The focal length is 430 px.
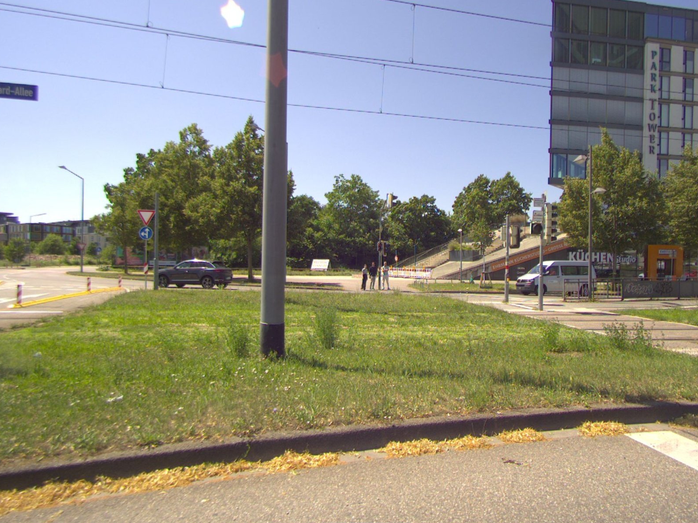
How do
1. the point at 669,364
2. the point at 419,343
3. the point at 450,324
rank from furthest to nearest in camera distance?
the point at 450,324 > the point at 419,343 > the point at 669,364

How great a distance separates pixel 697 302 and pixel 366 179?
58313 millimetres

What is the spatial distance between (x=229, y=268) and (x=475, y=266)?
93.5 ft

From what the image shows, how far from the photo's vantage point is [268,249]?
63618 mm

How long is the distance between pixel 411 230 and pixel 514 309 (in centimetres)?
5624

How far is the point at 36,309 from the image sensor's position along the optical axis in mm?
11269

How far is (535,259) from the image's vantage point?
44385 mm

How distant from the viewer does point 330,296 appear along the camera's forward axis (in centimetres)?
1521

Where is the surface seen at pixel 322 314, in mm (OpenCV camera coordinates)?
(-695, 1339, 11411)

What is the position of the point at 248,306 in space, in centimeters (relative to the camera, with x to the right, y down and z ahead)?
(-290, 127, 1268)

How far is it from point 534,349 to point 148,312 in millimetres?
8918

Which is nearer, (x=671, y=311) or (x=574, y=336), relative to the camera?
(x=574, y=336)

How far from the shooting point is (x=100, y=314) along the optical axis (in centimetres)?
979

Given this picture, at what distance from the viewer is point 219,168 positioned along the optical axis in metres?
38.5

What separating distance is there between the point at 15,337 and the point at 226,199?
28.3 m

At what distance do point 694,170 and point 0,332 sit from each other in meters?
40.6

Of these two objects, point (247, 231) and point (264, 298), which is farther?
point (247, 231)

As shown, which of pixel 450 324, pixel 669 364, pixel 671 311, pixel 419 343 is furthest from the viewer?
pixel 671 311

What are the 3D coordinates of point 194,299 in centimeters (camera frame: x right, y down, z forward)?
(-475, 114, 1356)

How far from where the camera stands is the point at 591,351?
757 centimetres

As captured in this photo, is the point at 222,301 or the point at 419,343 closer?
the point at 419,343

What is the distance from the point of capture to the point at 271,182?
106 ft

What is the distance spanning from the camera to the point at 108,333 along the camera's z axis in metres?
7.79
